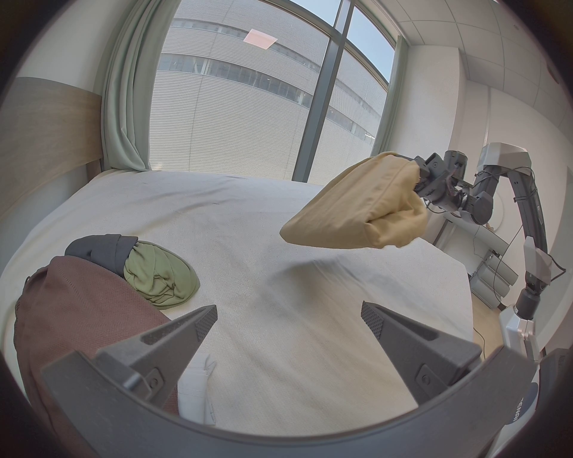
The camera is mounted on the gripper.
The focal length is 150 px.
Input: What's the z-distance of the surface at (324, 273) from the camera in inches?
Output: 13.6
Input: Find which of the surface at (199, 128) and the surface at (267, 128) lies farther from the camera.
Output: surface at (267, 128)
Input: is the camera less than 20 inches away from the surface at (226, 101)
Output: no
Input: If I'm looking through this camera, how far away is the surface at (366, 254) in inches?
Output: 18.3
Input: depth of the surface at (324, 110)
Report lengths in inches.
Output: 45.6
